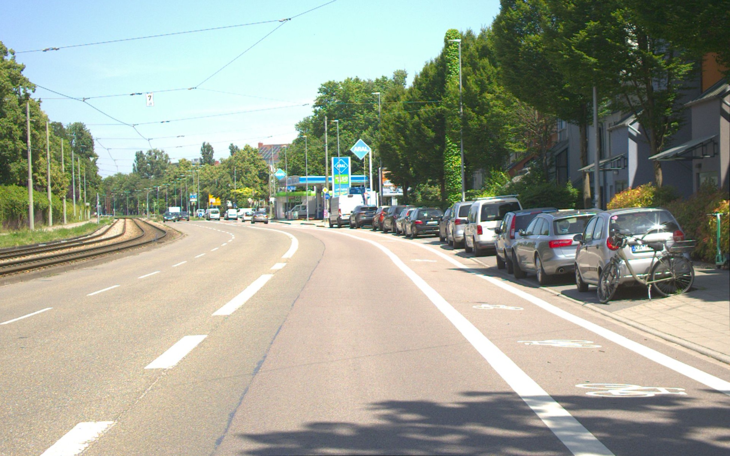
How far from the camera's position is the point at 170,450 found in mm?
8193

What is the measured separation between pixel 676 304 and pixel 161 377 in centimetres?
1089

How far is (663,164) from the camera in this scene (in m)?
44.2

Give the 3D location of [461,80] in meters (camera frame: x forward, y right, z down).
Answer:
(68.89, 5.20, -7.49)

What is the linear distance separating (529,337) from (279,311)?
14.1 feet

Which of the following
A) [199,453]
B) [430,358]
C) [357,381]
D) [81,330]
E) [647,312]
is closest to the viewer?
[199,453]

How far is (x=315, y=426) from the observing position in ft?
29.5

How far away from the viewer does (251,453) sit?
8024 mm

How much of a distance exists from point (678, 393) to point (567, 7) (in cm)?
3027

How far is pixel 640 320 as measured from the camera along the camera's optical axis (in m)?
18.4

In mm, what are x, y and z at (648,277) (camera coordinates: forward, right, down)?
(21291, 4677, 875)

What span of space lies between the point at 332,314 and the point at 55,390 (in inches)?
290

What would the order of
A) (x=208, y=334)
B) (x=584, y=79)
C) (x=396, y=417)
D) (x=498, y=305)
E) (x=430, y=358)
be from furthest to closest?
(x=584, y=79) → (x=498, y=305) → (x=208, y=334) → (x=430, y=358) → (x=396, y=417)

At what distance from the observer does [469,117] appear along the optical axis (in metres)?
68.0

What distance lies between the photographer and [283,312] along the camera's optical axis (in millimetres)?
18392

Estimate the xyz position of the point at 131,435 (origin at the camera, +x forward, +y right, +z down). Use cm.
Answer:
(868, -154, 140)

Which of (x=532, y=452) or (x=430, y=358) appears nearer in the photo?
(x=532, y=452)

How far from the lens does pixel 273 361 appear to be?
12.7 meters

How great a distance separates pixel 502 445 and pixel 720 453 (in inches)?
53.9

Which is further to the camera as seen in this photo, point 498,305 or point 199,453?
point 498,305

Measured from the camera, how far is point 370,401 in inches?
399

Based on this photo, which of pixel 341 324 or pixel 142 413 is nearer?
pixel 142 413

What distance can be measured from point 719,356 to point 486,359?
9.09 feet
